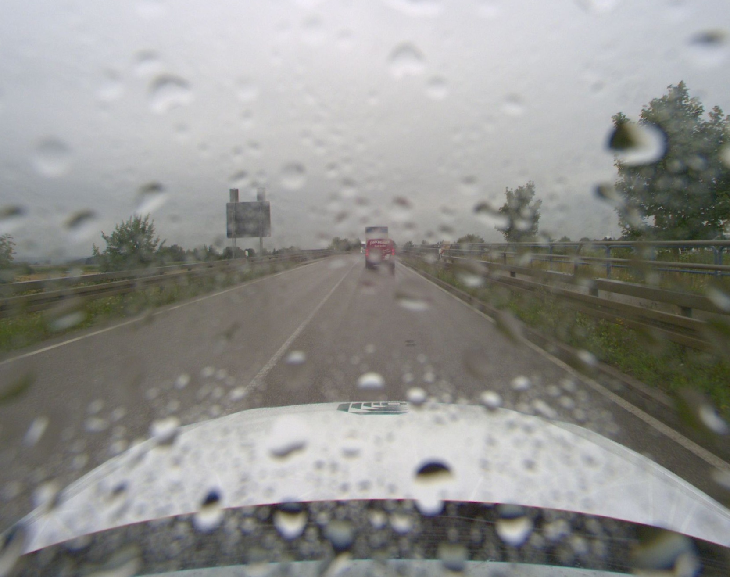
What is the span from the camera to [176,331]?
7705mm

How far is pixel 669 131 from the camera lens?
42.8 ft

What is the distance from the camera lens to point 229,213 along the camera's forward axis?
2857 centimetres

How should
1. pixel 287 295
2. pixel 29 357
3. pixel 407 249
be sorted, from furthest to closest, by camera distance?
pixel 407 249
pixel 287 295
pixel 29 357

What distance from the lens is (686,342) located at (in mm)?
4538

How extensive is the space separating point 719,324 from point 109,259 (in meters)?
29.0

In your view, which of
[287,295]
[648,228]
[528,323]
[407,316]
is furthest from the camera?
[648,228]

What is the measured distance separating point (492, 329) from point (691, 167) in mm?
10747

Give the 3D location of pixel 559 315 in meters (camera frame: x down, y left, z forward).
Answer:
(0.42, -3.12, 6.91)

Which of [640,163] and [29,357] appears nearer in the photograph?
[29,357]

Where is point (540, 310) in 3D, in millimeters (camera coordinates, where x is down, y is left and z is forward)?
(401, -3389, 8339)

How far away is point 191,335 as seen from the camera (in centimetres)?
735

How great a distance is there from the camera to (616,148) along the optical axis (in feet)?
48.9

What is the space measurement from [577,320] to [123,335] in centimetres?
730

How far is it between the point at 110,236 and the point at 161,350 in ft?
81.5

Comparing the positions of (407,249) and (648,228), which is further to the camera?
(407,249)

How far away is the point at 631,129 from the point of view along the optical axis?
554 inches

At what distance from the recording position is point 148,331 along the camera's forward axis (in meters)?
7.76

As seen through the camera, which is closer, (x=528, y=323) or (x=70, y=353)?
(x=70, y=353)

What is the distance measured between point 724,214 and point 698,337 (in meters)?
11.6

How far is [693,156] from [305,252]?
36.5 metres

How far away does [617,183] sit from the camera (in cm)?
1496

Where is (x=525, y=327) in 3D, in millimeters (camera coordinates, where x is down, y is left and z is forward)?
(654, -2768, 7477)
